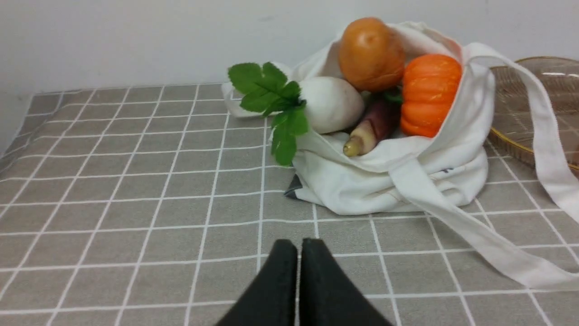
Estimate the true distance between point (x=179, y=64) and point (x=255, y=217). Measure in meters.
0.32 m
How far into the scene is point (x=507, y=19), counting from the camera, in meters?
0.53 m
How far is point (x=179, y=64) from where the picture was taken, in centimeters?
58 cm
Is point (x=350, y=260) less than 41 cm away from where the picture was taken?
yep
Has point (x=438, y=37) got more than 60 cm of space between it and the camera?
nope
